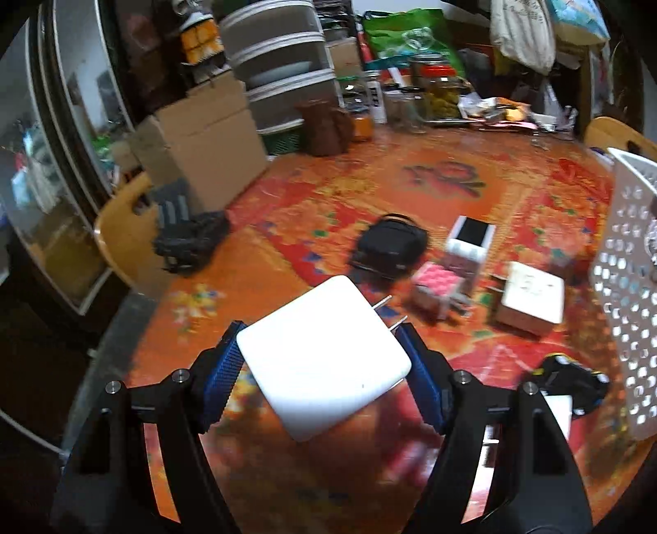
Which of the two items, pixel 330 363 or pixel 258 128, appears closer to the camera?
pixel 330 363

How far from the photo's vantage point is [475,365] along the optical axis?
0.15 metres

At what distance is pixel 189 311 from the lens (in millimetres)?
267

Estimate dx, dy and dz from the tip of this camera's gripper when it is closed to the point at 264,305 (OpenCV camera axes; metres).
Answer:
(-0.059, 0.010, 0.120)

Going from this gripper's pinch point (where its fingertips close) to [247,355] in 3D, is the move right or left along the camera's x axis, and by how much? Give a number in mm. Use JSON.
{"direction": "left", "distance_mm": 29}

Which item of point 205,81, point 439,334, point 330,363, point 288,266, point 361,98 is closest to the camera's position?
point 330,363

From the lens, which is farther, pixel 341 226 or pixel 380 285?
pixel 341 226

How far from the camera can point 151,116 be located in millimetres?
275

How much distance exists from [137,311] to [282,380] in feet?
1.07

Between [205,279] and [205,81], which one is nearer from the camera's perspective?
[205,279]

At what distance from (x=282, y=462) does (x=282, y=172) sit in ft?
1.65

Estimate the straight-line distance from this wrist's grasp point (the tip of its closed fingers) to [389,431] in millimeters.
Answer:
93

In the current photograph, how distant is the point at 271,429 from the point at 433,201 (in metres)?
0.32

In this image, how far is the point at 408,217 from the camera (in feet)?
0.98

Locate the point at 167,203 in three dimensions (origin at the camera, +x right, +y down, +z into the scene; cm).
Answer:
(-22.6, -8.5, 31.1)

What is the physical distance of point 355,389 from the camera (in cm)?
8.4

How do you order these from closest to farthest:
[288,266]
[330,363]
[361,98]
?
[330,363]
[288,266]
[361,98]

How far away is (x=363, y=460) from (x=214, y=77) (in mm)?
1393

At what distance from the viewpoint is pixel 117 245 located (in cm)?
42.1

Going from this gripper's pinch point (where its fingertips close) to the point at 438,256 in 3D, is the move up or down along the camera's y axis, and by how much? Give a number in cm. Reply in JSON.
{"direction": "up", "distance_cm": 4.0}

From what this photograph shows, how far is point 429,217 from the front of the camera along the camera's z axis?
0.950ft

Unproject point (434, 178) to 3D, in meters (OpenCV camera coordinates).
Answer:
(0.178, -0.132, 0.356)

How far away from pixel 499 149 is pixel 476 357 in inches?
18.40

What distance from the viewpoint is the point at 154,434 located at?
154 mm

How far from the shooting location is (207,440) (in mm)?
152

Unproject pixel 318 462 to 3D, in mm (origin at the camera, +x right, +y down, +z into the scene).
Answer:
(-3, 137, 132)

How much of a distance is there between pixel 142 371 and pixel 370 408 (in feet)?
0.81
